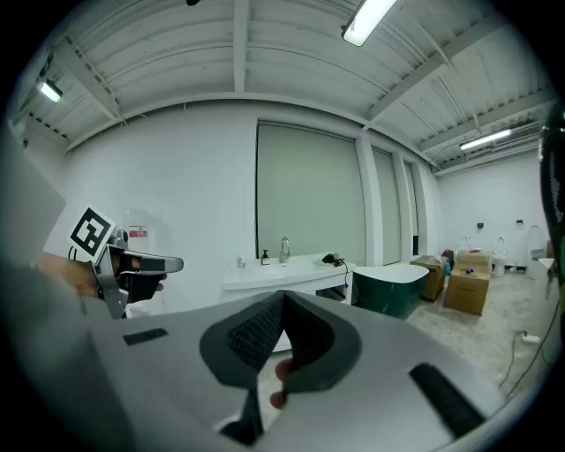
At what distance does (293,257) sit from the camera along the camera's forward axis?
1424mm

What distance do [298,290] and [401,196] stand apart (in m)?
2.67

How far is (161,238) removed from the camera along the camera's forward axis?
1074mm

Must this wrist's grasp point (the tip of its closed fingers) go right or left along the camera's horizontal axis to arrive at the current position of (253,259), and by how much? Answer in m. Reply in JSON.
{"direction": "left", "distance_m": 0.305}

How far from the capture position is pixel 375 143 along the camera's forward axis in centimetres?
194.0

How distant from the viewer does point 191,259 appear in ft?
3.77

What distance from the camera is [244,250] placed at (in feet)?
4.22

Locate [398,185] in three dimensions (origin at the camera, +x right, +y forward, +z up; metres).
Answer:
(2.257, 2.113, 0.793)

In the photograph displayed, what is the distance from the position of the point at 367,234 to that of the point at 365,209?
38.2 centimetres

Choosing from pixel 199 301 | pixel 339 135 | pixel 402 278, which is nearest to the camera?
pixel 199 301

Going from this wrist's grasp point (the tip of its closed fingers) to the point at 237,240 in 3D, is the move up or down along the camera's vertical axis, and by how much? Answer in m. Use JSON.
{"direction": "down", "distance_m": 0.094}

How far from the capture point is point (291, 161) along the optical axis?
1.62m

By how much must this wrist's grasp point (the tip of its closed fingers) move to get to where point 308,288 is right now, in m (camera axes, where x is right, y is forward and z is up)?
(0.179, 0.797, -0.399)

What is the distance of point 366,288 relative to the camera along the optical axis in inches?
43.64

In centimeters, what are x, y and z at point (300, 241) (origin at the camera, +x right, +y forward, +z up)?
(19.1, 159.0, -19.0)

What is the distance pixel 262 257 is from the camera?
1239 mm

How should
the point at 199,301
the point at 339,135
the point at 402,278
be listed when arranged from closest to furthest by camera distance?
the point at 199,301 < the point at 402,278 < the point at 339,135

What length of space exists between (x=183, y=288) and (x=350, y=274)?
63.48 inches

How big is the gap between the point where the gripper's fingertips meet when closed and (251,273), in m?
0.98

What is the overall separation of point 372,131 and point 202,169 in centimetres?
276.8

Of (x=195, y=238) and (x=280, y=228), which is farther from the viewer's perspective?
(x=280, y=228)

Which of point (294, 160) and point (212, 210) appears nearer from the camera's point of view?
point (212, 210)

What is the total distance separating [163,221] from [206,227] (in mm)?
483

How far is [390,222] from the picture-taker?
6.707 ft

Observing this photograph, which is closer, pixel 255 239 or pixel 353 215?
pixel 255 239

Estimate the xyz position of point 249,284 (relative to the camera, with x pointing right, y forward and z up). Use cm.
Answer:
(-22.1, 78.0, -37.0)

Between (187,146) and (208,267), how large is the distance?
4.410ft
